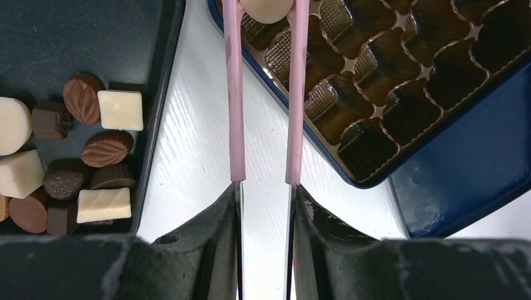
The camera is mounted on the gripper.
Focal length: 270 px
### Which way should the black tray seen at (109, 39) slide to get closer to the centre of the photo, left or right?
right

### After a horizontal flip of this frame, like a selfie preview, where would the black tray seen at (109, 39) appear: left or right?
right

